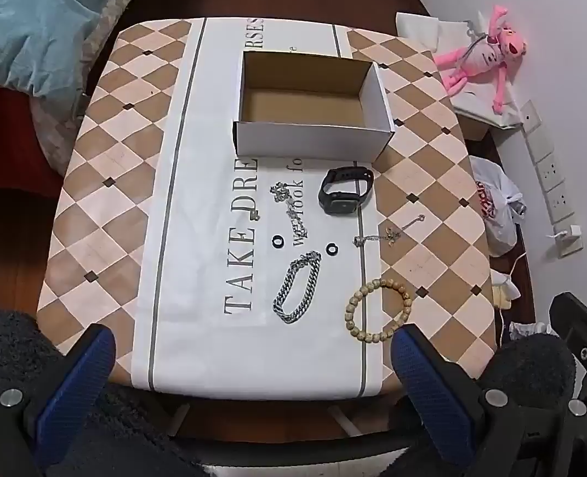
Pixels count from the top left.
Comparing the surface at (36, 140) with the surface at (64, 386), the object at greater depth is the surface at (36, 140).
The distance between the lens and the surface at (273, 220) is 37.7cm.
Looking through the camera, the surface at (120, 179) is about 36.7cm away.
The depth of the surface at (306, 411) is 70.2cm.
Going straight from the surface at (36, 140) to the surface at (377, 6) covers 146.8cm.
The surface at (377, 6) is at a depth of 124.4cm.
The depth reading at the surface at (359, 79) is 41.9cm.
